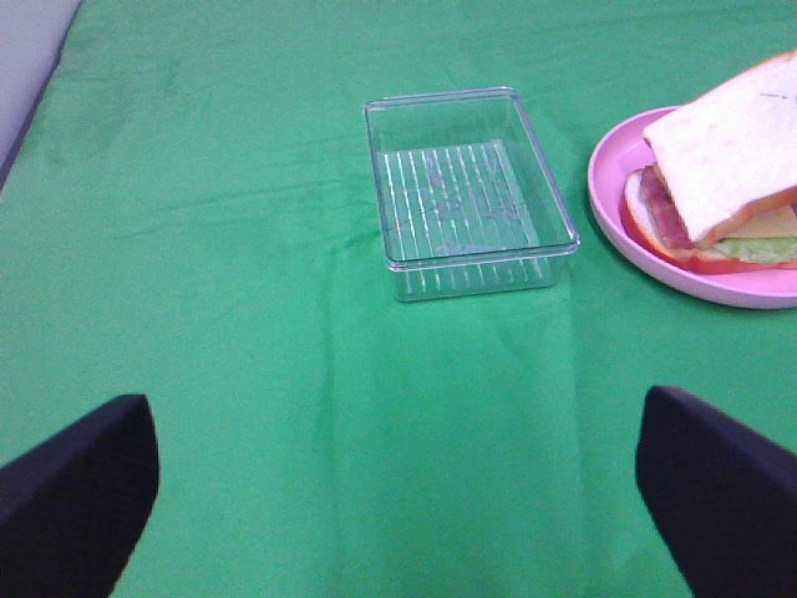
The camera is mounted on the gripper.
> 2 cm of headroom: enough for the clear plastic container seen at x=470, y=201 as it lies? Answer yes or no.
No
